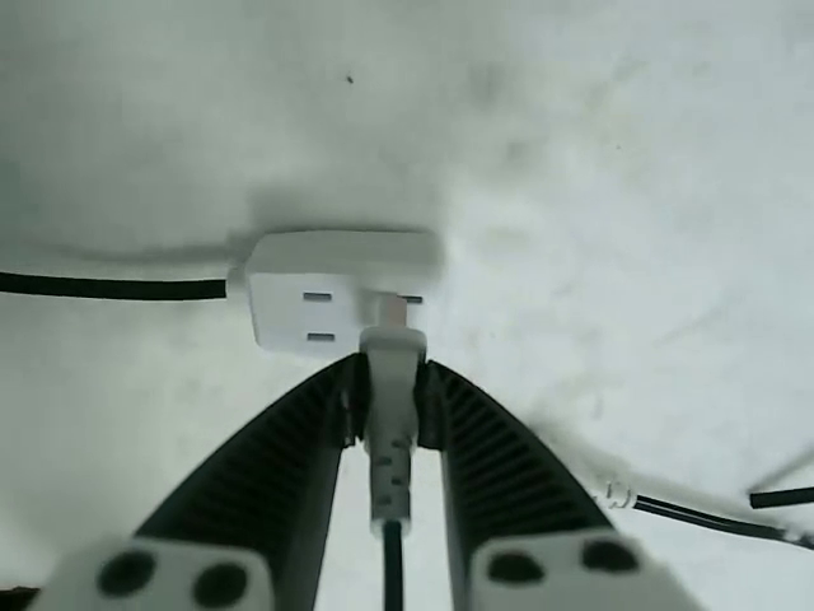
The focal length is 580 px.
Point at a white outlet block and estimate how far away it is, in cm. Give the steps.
Position in the image: (314, 283)
Edges: (248, 294), (436, 294)
Span in pixels = 436 − 248 = 188 px
Real span ≈ 4.9 cm
Distance from the camera = focal length × real span / span in pixels = 580 × 4.9 / 188 = 15.1 cm
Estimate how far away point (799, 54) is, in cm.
13.0
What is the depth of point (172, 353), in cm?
18.4
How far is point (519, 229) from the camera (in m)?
0.156
